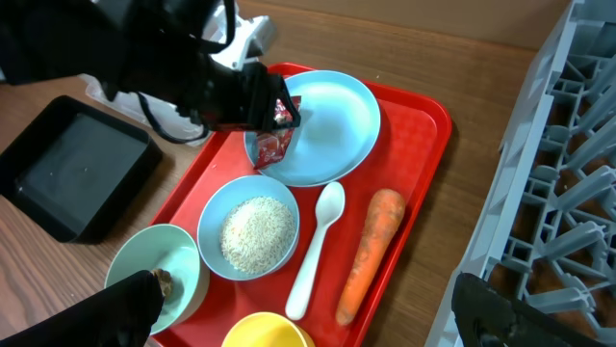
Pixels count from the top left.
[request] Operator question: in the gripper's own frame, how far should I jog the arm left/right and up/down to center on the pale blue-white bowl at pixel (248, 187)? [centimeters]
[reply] Left 7.0 cm, down 10.2 cm.
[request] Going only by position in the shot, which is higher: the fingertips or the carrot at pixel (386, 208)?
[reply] The carrot at pixel (386, 208).
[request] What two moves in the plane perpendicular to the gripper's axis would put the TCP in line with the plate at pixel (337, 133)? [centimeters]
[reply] Right 4.1 cm, down 5.5 cm.
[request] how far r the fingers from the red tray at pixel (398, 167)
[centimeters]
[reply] 31.1 cm.
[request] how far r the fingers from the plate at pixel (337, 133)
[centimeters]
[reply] 33.8 cm.
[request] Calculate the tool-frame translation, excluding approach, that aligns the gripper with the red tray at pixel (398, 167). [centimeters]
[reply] Right 11.3 cm, down 8.0 cm.
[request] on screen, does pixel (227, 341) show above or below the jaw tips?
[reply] Below.
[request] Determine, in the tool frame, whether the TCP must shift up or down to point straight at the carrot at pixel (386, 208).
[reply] Down.
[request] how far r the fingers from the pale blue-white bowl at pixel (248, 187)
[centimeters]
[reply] 29.3 cm.
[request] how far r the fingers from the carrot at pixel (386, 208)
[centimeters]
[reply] 24.6 cm.
